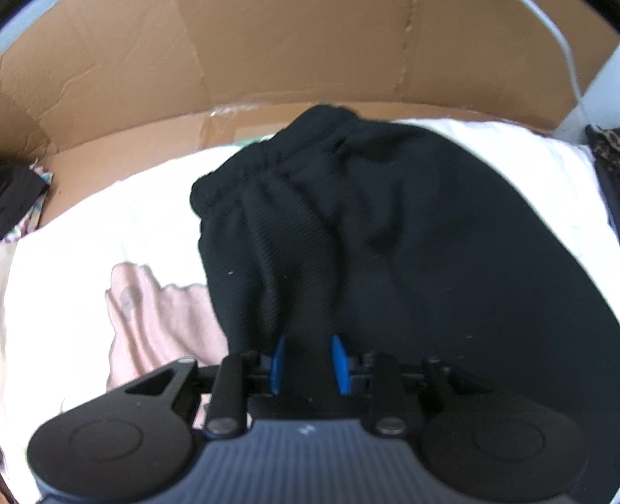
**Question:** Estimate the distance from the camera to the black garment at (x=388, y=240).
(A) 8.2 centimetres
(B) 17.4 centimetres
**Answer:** (B) 17.4 centimetres

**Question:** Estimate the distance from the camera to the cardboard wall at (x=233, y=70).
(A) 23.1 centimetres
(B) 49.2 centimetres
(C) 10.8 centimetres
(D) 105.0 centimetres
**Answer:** (A) 23.1 centimetres

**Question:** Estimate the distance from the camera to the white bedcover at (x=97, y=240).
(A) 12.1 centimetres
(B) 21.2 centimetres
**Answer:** (B) 21.2 centimetres

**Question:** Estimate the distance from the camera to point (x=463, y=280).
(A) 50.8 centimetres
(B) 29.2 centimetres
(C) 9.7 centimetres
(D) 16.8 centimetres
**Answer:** (D) 16.8 centimetres

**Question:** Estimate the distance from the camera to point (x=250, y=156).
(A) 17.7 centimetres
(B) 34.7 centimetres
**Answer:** (A) 17.7 centimetres

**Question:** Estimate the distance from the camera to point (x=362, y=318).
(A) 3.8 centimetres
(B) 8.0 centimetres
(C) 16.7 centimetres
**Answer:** (C) 16.7 centimetres

